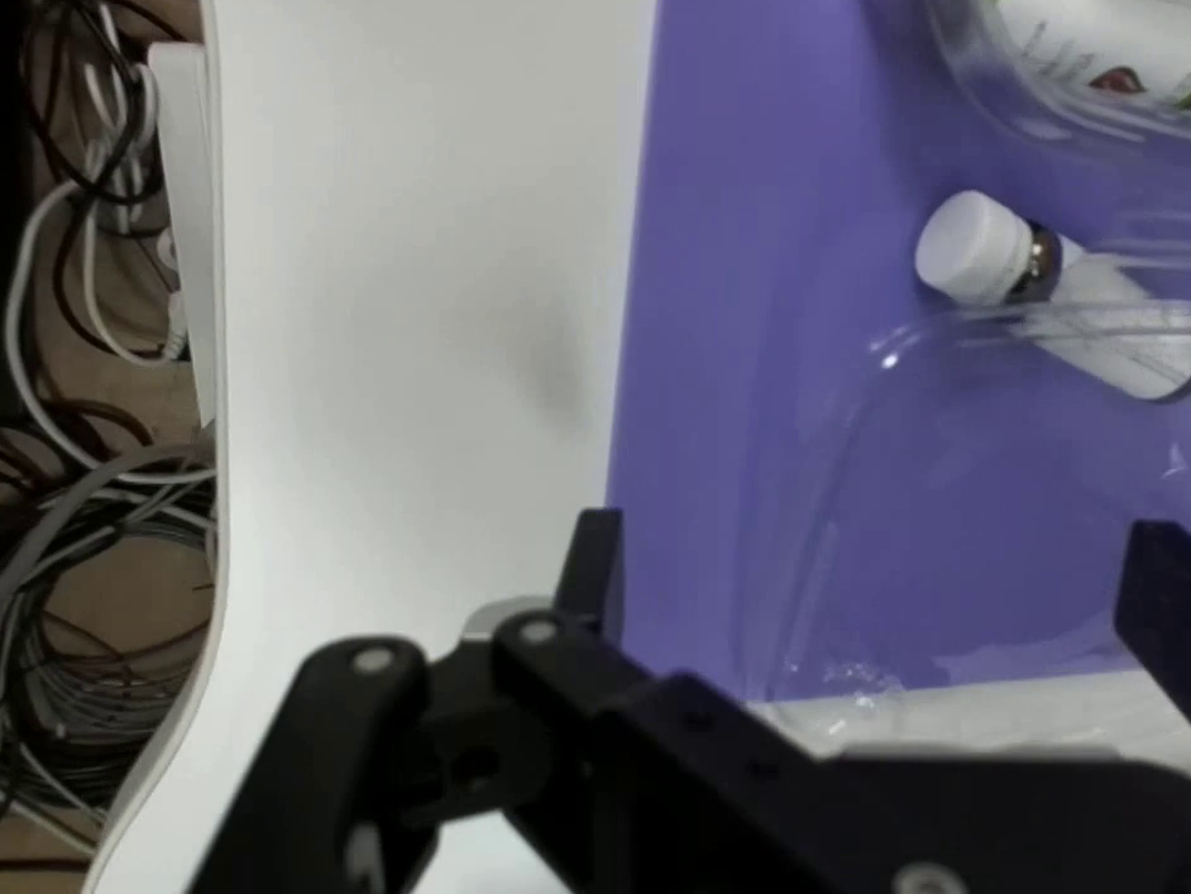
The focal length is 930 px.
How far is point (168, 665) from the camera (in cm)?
90.7
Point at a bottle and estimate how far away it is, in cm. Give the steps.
Location: (993, 259)
Opposite edges: (1041, 347), (1086, 265)
Size in pixels = sqrt((1086 - 1041)^2 + (347 - 265)^2) = 94 px
Actual size ≈ 2.1 cm
Distance = focal length * actual size / size in pixels = 930 * 2.1 / 94 = 20.8 cm
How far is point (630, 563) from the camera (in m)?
0.214
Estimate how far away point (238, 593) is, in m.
0.184
